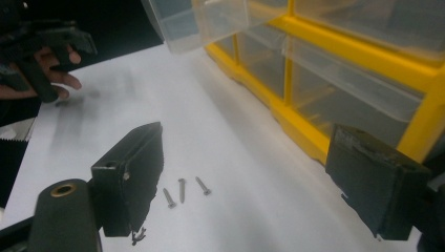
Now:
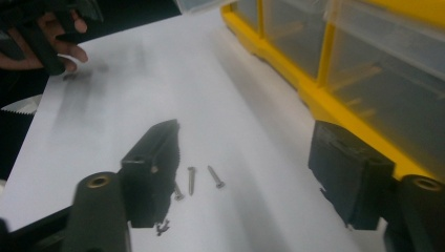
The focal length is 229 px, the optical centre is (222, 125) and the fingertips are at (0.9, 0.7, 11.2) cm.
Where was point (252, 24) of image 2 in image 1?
[229, 52]
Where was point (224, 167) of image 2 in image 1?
[210, 176]
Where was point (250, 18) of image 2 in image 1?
[227, 47]
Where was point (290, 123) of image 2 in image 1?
[264, 137]
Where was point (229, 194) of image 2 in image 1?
[215, 201]
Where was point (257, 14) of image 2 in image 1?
[233, 44]
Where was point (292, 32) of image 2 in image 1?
[263, 58]
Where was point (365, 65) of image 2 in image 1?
[322, 86]
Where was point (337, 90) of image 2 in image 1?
[300, 108]
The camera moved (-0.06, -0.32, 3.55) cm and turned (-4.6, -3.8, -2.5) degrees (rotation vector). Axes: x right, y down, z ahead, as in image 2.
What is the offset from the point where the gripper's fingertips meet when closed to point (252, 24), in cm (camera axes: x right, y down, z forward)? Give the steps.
Match in image 1: (229, 52)
Lens distortion: small
Without the rotation = (229, 52) rotated by (4.6, 3.8, 2.5) degrees = (248, 31)
Parallax in y = 31 - 24 = 7 px, too small to triangulate
Depth ~ 31.4 cm
Right of the camera ~ 4.2 cm
Down from the camera ~ -14.0 cm
Offset = (right, down, depth) - fingertips = (4.2, -14.0, 31.4) - (0.9, 0.7, 11.2) = (3.3, -14.7, 20.2) cm
Between the fingers? no
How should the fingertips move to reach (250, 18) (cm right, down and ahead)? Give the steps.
Match in image 1: (227, 47)
Lens distortion: small
Without the rotation = (227, 47) rotated by (4.6, 3.8, 2.5) degrees = (247, 26)
Parallax in y = 26 - 18 = 8 px, too small to triangulate
Depth ~ 31.7 cm
Right of the camera ~ 3.9 cm
Down from the camera ~ -15.0 cm
Offset = (right, down, depth) - fingertips = (3.9, -15.0, 31.7) - (0.9, 0.7, 11.2) = (3.0, -15.7, 20.5) cm
Between the fingers? no
